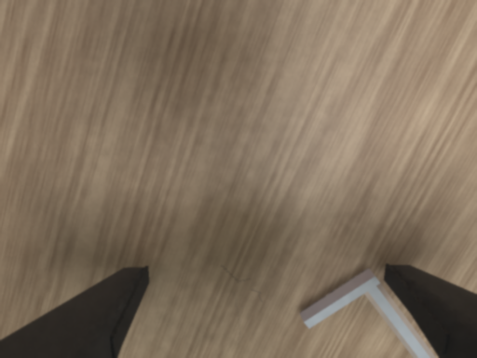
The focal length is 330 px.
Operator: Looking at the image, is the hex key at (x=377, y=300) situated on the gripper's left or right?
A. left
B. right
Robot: B
